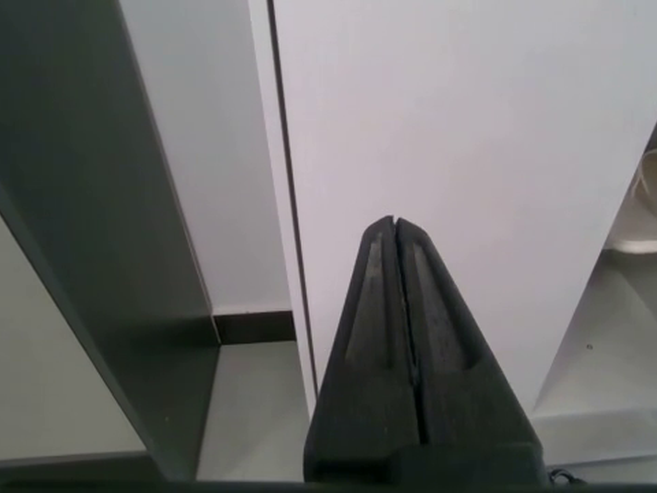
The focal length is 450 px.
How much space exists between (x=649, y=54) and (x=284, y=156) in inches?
8.76

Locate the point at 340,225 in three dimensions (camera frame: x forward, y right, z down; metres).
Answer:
(0.316, 0.008, -0.015)

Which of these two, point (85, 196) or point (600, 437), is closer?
point (85, 196)

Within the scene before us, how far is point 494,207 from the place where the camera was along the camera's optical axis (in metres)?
0.314

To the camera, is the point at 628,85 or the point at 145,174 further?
the point at 145,174

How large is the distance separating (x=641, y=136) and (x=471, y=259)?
0.139m

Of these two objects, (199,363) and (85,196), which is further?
(199,363)

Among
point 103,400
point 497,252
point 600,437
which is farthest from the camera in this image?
point 600,437

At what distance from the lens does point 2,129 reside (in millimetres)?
292

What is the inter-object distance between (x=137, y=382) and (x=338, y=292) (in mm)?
243

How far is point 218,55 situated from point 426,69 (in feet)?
1.046

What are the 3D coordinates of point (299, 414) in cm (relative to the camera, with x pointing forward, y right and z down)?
(67.7, -4.4, 25.0)

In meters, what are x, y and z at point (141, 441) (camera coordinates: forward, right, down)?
(0.486, -0.196, 0.206)

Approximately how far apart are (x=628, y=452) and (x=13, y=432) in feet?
2.360

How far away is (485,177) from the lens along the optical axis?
298 mm

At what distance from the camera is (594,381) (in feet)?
1.749

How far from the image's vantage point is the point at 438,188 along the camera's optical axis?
0.302 metres

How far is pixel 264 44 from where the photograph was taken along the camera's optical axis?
0.240 m

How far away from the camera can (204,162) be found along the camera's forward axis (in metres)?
0.574

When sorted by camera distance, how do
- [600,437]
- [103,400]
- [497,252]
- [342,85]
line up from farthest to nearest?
[600,437], [103,400], [497,252], [342,85]

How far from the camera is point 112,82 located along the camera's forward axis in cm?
44.1

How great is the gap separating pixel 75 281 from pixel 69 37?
19.1 cm

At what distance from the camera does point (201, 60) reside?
1.644 feet
